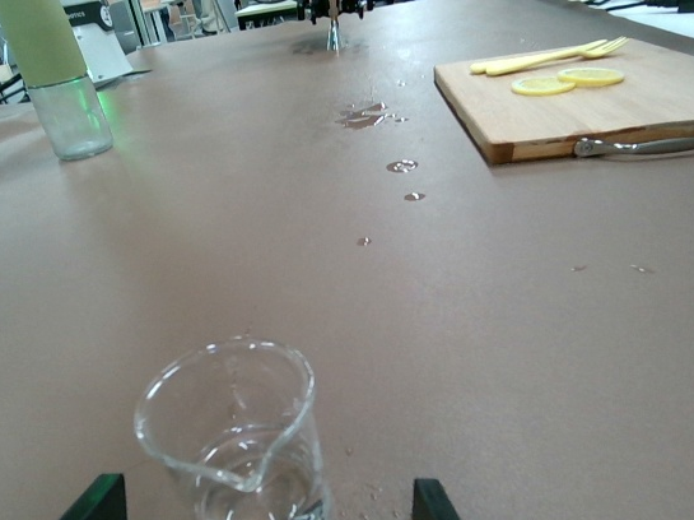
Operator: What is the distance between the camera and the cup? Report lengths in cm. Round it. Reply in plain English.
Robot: In this image, the depth of the cup is roughly 18 centimeters.
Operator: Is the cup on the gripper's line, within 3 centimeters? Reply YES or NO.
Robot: YES
